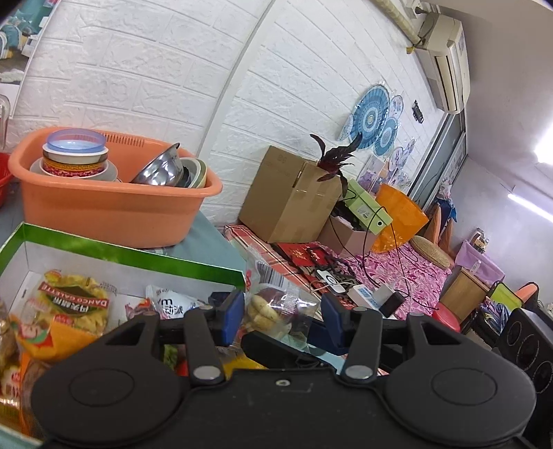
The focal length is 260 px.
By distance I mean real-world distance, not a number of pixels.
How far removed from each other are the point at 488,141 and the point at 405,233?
1.991m

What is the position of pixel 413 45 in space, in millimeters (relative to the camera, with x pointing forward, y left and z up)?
(800, -581, 854)

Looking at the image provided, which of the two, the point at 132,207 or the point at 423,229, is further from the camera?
the point at 423,229

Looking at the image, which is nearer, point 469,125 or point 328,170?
point 328,170

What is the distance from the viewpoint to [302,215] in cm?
74.3

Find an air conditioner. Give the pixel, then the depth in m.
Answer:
(446, 65), 0.827 m

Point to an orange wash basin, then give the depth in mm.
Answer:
[114,207], 249 mm

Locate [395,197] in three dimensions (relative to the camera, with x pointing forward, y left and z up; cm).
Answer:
(111.1, -52.0, 18.5)

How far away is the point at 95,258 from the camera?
217mm

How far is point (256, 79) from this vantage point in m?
0.539

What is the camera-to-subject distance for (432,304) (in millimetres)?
907

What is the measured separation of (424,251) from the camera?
5.021 feet

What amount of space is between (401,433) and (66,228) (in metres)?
0.339

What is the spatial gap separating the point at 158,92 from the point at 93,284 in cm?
39.3

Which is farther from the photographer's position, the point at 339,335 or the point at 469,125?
the point at 469,125

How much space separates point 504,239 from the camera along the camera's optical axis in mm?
2476

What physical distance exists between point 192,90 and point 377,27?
70.4 centimetres

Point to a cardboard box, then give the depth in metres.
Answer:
(288, 194), 0.660 metres

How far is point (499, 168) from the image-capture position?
2241mm

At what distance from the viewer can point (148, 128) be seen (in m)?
0.444
